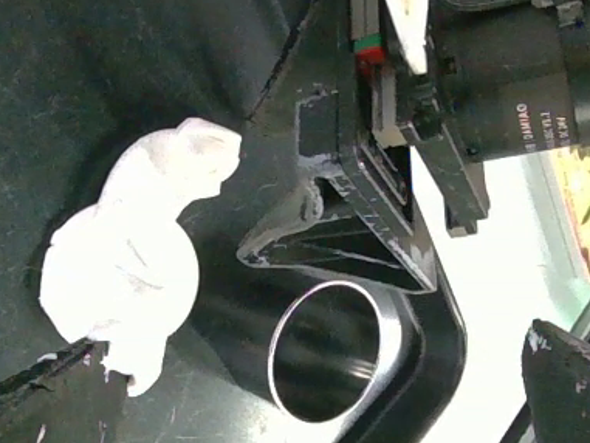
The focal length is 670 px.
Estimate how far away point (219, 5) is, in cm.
28.7
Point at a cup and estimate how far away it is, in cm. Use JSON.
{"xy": [327, 350], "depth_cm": 33.8}
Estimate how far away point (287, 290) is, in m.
0.299
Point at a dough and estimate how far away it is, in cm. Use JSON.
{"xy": [127, 259], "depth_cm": 26.5}
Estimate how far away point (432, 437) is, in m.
0.434
